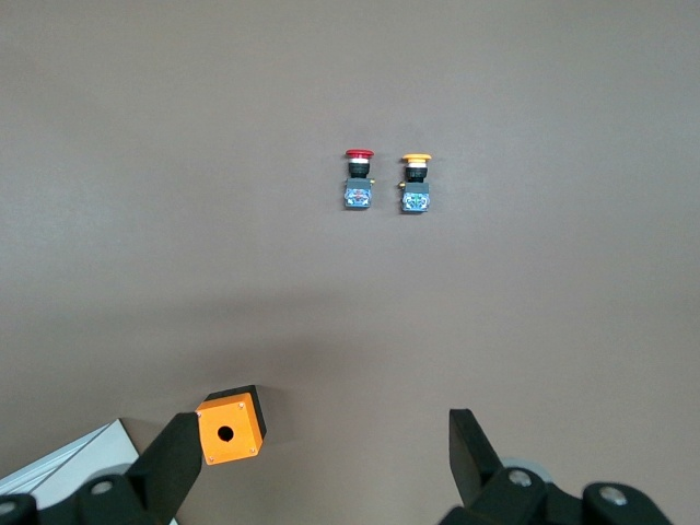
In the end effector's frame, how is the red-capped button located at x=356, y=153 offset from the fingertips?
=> right: 0.8 inches / up: 6.3 inches / forward: 16.5 inches
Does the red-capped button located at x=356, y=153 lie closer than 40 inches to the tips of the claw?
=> yes
